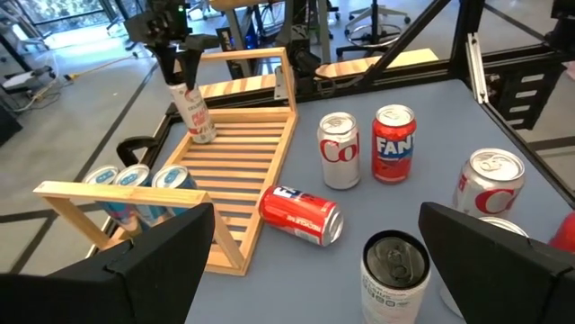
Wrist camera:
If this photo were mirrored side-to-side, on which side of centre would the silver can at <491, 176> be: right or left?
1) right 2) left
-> 2
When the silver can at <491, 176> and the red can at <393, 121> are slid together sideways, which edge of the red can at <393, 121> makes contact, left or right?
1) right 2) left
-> 1
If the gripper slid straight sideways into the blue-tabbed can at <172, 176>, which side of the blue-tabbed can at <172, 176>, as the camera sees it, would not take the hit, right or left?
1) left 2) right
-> 1
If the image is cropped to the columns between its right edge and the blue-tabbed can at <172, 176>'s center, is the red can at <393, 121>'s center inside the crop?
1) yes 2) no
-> 1
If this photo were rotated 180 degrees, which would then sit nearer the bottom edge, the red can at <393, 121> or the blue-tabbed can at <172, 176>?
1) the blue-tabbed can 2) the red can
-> 2
